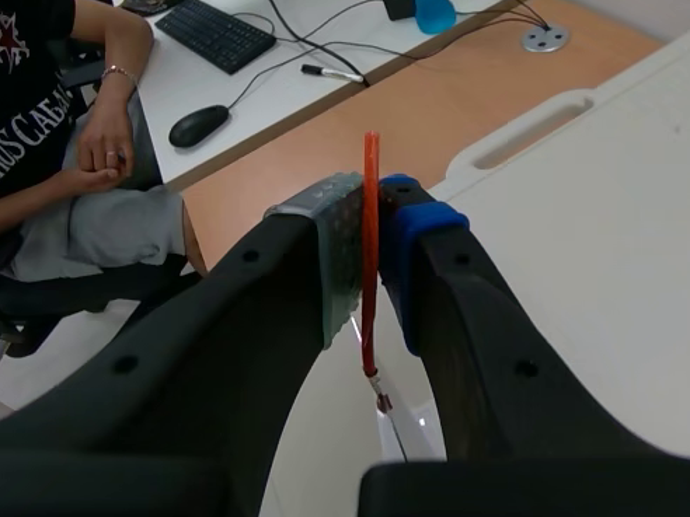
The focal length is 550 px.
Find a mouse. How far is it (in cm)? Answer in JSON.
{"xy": [208, 119], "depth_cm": 90.0}
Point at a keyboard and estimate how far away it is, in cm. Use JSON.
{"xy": [219, 38], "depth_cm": 109.6}
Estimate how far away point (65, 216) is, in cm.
104.9
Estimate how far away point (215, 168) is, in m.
0.867
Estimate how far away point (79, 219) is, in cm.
105.2
